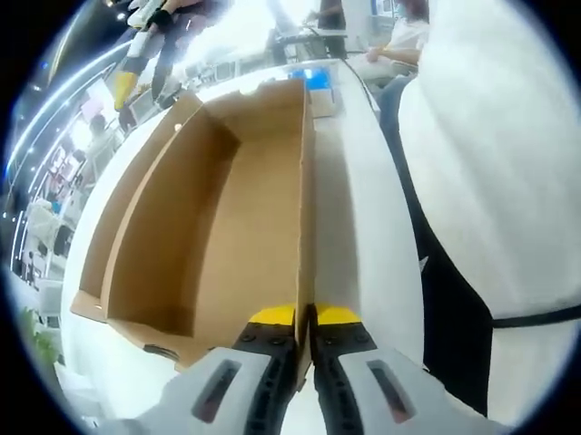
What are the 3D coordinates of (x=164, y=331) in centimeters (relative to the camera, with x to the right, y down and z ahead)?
(-13.2, 10.8, 12.8)

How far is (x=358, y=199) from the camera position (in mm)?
196

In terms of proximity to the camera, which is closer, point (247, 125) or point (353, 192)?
point (353, 192)

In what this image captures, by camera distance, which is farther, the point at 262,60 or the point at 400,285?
the point at 262,60

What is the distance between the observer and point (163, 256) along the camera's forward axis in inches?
5.99

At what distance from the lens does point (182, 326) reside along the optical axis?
0.145m

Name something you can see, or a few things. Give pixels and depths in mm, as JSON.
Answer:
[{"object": "shoe box", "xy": [219, 227], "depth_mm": 205}, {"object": "white bench", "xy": [359, 227], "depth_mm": 181}]

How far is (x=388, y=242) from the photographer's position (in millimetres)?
168

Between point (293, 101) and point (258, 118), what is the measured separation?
0.058 metres

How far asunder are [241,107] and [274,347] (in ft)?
0.898

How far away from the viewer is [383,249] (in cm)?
16.5

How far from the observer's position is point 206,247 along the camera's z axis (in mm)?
192

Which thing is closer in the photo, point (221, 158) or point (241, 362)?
point (241, 362)

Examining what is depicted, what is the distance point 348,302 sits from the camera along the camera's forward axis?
14.9 centimetres

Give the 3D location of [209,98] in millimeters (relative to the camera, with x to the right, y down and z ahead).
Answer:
(-306, -409, 491)

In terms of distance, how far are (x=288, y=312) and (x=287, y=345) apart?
2.5 centimetres

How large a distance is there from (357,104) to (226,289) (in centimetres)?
35.2

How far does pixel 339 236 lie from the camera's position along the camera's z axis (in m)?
0.180
